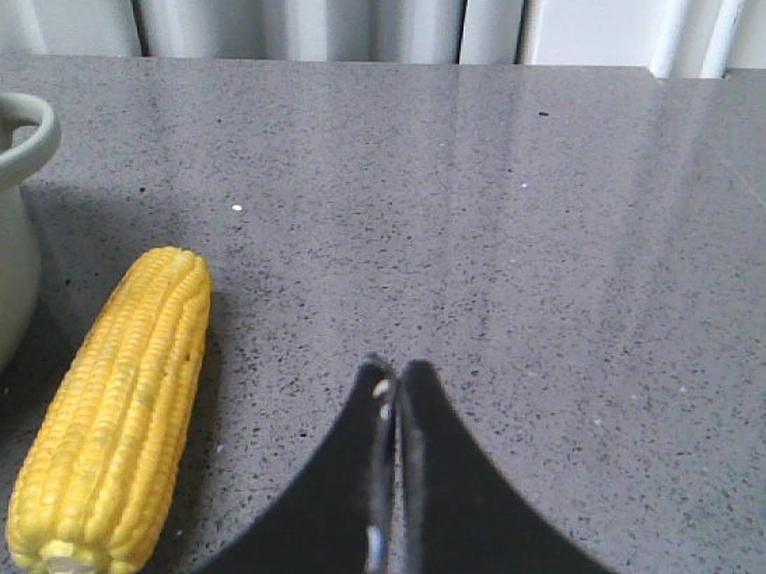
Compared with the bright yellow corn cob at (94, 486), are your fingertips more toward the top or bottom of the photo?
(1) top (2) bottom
1
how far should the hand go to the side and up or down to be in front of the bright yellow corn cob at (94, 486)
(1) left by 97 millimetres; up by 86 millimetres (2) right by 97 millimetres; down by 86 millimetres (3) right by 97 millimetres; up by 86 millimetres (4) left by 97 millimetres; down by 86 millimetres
4
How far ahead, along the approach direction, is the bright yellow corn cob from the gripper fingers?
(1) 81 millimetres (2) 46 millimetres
1
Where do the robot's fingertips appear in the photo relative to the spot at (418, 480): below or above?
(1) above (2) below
1
